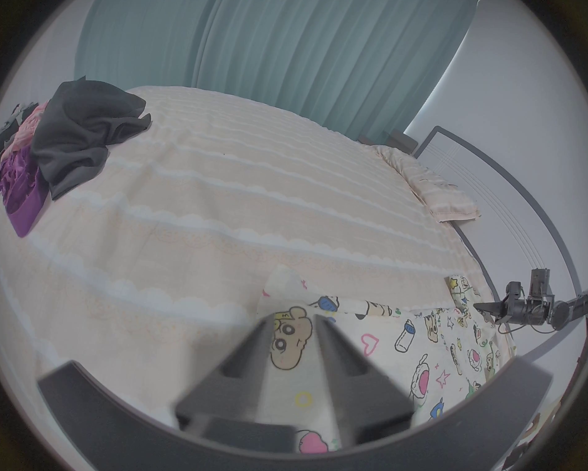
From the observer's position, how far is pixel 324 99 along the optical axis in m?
0.95

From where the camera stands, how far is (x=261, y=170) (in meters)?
0.24

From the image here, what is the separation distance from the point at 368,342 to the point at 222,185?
234 millimetres

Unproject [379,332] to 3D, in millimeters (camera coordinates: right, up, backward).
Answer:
(80, -91, -126)

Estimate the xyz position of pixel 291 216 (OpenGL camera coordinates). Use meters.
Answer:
(-0.003, 0.023, -0.197)

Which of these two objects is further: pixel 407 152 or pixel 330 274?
pixel 407 152

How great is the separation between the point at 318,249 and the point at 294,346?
0.339 feet

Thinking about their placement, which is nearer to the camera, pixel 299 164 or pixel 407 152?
pixel 299 164

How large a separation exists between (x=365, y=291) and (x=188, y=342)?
0.554ft

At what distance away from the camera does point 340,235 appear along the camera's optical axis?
21.1 centimetres

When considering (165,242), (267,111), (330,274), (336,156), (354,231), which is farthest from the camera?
(267,111)

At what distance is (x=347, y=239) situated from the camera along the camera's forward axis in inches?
8.31

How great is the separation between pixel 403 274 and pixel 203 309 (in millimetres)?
257

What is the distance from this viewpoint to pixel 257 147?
0.30m

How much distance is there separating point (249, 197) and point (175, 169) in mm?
113

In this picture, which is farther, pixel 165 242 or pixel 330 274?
pixel 330 274

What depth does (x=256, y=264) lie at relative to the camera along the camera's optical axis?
0.453 ft

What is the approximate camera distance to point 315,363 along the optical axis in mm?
98

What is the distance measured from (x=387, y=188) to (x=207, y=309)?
0.56 meters

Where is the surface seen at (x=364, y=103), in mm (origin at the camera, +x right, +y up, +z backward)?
(557, 1039, -983)

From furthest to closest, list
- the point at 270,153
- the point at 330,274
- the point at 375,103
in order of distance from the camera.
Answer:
1. the point at 375,103
2. the point at 270,153
3. the point at 330,274

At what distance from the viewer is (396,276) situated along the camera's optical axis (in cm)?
20.2

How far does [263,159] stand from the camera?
0.27 m
